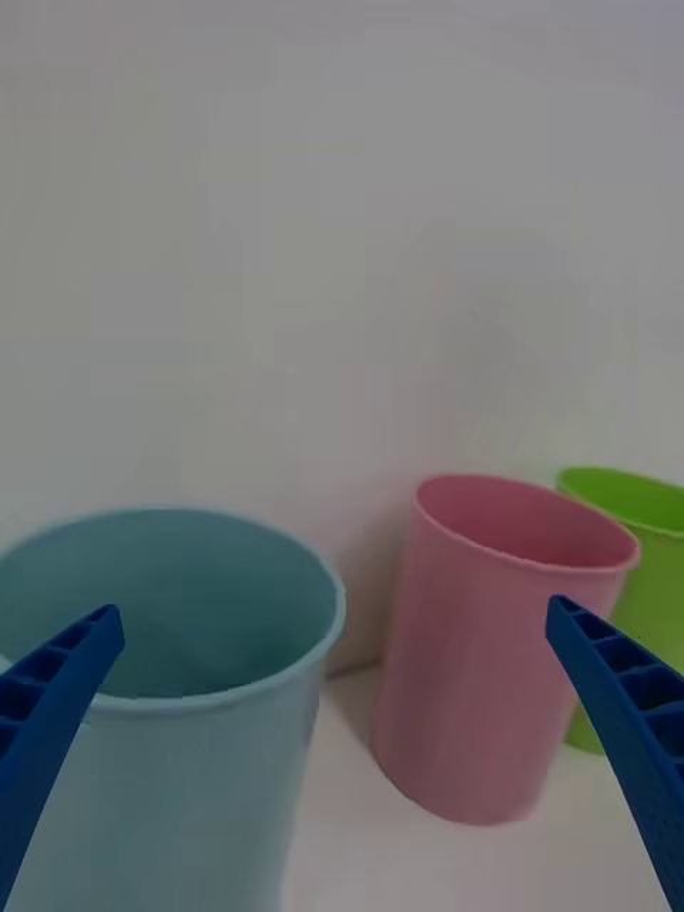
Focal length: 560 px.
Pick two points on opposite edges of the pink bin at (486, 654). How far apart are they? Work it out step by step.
Real size ≈ 26.9 cm
Opposite edges: (413, 800), (544, 487)
Size in pixels = sqrt((544 - 413)^2 + (800 - 487)^2) = 339 px
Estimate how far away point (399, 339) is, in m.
0.441
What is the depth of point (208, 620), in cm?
34.9
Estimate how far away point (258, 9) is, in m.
0.333
